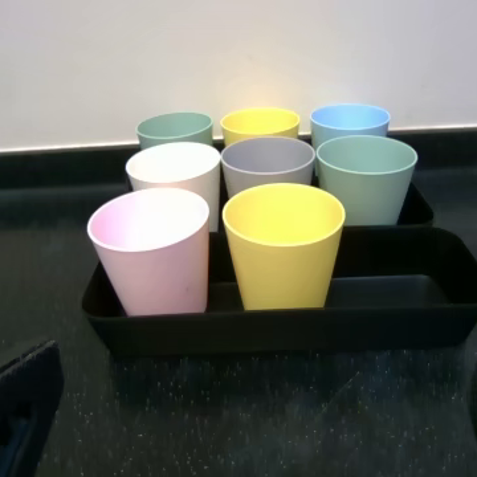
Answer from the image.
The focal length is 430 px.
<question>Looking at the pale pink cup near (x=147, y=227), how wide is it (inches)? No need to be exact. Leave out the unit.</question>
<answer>3</answer>
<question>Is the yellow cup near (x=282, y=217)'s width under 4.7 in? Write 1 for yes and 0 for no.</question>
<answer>1</answer>
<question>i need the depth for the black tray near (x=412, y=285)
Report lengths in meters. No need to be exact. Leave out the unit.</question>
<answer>0.33</answer>
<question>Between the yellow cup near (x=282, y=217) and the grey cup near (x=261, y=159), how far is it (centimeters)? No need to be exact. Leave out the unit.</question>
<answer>9</answer>
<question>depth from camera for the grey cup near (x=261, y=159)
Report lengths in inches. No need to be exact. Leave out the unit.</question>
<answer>15</answer>
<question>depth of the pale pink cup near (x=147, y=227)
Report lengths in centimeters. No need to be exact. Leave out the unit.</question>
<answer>30</answer>
